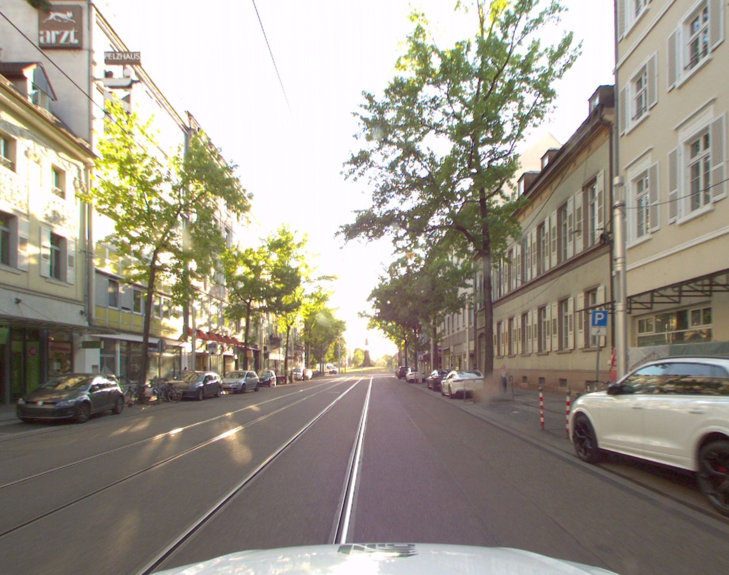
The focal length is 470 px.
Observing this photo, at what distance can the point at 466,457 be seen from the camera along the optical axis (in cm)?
757

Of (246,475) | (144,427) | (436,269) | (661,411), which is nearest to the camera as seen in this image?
(661,411)

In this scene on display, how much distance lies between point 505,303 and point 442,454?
26.2 metres

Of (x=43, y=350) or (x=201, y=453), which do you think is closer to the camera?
(x=201, y=453)

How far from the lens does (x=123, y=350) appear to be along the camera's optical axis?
27146 mm

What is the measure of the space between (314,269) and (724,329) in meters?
44.4

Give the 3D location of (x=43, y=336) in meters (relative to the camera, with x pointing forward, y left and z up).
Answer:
(20.18, 13.56, -2.09)

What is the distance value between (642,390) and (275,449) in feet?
20.0

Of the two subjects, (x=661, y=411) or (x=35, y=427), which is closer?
(x=661, y=411)

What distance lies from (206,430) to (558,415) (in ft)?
32.5

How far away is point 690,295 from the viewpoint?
1289cm

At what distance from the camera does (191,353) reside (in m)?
36.1

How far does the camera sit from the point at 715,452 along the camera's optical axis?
16.0 feet

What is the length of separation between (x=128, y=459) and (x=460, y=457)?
5.66 meters

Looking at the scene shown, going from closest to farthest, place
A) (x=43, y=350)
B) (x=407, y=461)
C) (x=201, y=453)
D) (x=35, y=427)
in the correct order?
(x=407, y=461) → (x=201, y=453) → (x=35, y=427) → (x=43, y=350)

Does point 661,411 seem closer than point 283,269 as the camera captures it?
Yes

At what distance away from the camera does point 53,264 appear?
2190cm

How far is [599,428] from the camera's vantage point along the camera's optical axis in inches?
281

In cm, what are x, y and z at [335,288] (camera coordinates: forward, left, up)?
(5921, 354, -29)

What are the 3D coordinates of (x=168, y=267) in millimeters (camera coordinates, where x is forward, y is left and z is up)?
(21997, 8835, 796)

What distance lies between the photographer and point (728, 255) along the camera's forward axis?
40.3 feet

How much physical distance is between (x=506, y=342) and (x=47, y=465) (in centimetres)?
2873

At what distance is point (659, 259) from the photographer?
50.0 ft
